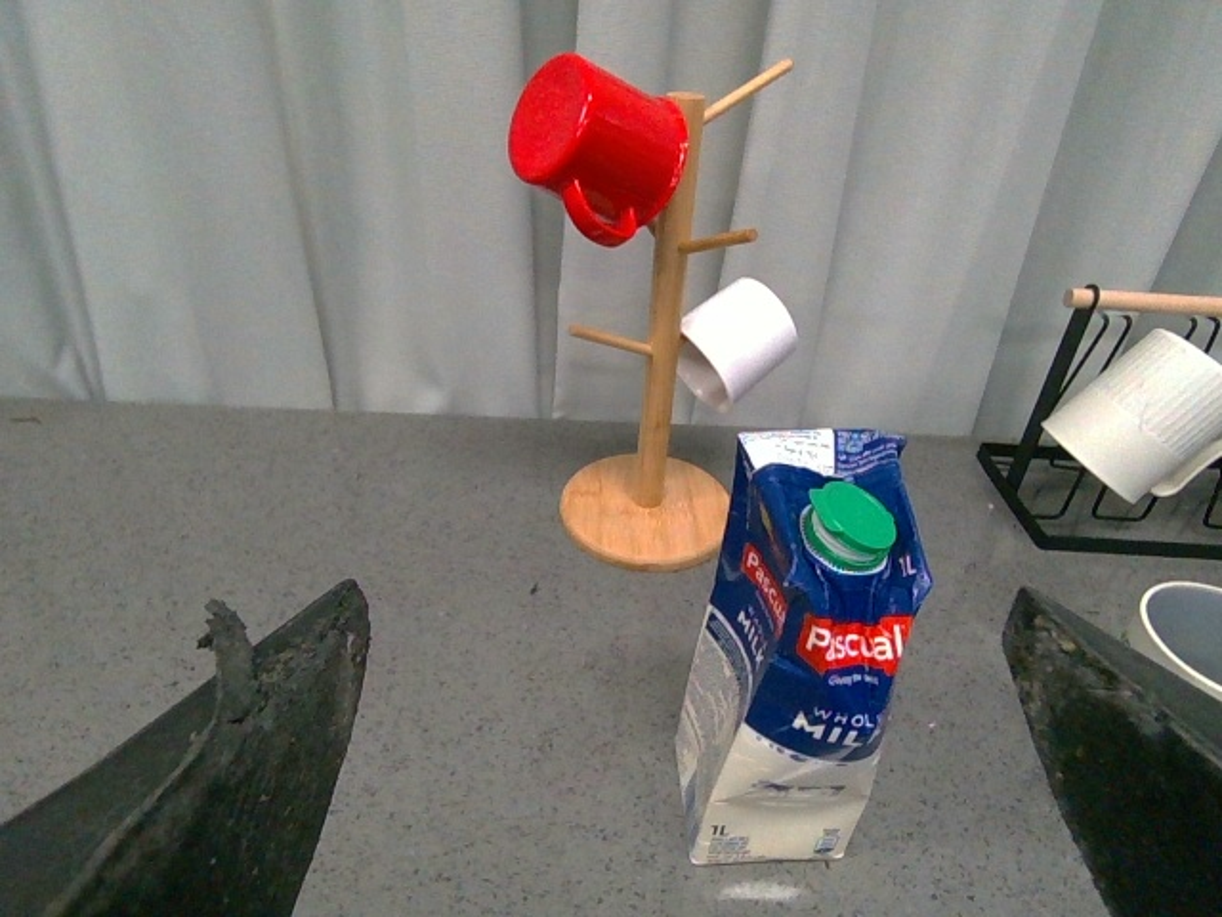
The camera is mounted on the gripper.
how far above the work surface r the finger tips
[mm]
280

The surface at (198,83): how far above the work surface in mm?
264

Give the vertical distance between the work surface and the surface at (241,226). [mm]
162

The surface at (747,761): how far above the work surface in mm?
90

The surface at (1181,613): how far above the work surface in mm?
81

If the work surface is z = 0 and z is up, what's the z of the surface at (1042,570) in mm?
0

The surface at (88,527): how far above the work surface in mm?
0

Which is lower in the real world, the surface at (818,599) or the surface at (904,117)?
surface at (818,599)

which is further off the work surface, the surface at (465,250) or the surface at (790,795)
surface at (465,250)

